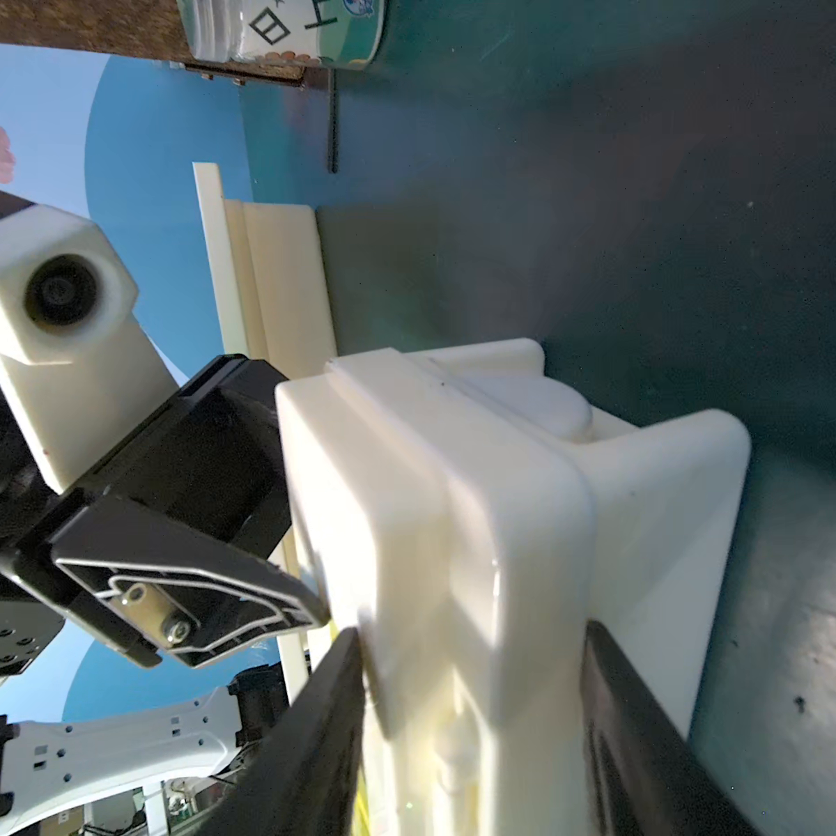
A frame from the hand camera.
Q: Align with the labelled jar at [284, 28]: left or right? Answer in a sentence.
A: To bring the tool in line with the labelled jar at [284, 28], nudge it left.
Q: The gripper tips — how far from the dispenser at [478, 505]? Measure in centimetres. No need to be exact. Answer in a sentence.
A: The gap from the gripper tips to the dispenser at [478, 505] is around 4 centimetres.
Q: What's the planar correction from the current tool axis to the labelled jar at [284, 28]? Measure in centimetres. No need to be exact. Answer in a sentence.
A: To line the gripper up with the labelled jar at [284, 28] in its own frame, it should move 9 centimetres left and 14 centimetres up.
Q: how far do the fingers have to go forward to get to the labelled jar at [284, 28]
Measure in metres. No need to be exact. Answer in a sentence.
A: The labelled jar at [284, 28] lies ahead of the gripper tips, along the gripper axis, by 0.21 metres.
